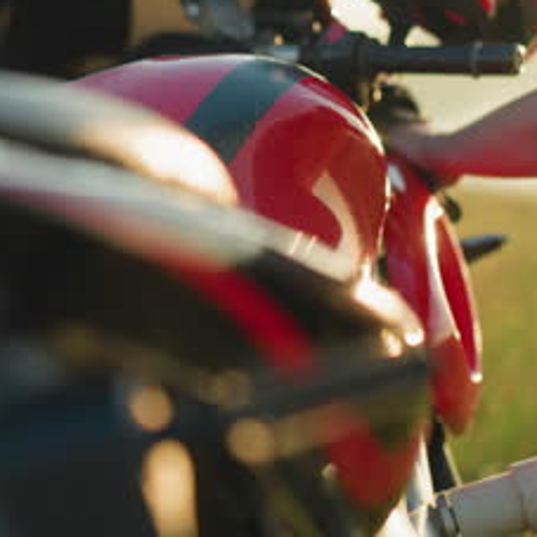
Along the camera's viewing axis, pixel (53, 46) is 183.6 cm out.
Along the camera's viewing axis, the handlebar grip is 164.6 cm out.
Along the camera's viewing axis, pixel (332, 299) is 104.3 cm out.
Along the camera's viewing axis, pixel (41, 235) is 95.0 cm out.
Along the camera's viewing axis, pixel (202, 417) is 101.0 cm out.
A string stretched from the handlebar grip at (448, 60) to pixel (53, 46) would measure 38.8 cm.
